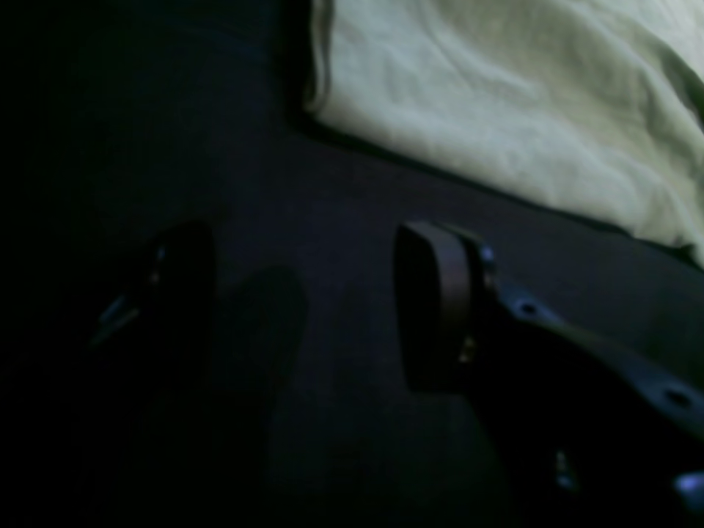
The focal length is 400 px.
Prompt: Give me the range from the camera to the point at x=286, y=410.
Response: 14 centimeters.

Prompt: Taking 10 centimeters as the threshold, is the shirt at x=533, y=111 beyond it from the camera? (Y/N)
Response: Y.

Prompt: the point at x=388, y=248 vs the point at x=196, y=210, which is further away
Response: The point at x=388, y=248.

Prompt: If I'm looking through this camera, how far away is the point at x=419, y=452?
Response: 17 centimeters.

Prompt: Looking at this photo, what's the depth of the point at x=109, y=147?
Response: 11 centimeters.

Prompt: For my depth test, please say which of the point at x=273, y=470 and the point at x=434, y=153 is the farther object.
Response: The point at x=434, y=153.

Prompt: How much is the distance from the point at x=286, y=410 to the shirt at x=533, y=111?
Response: 21 centimeters.

